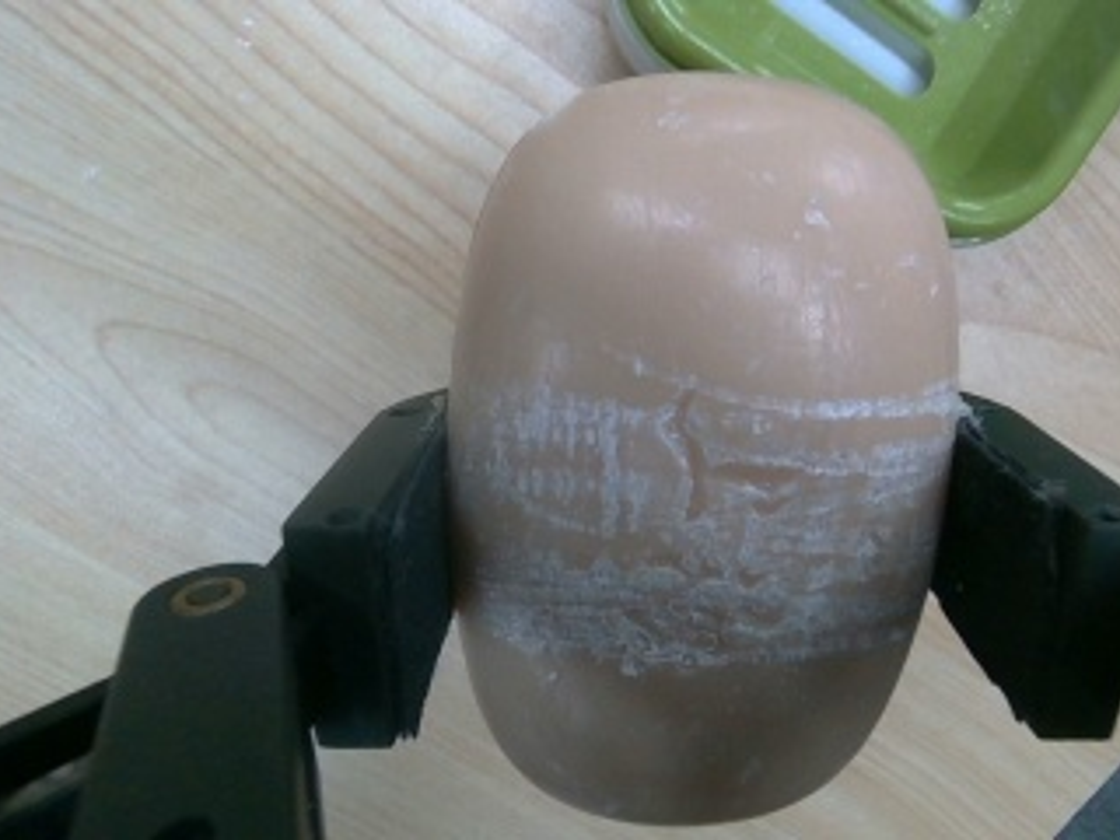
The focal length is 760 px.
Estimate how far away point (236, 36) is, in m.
0.151
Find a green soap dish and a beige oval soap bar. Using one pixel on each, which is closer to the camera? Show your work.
Green soap dish: pixel (995, 78), depth: about 15.9 cm
Beige oval soap bar: pixel (701, 414), depth: about 7.0 cm
Compare the depths: 7.0 < 15.9
Answer: beige oval soap bar
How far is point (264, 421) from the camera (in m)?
0.170
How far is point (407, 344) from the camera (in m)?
0.169
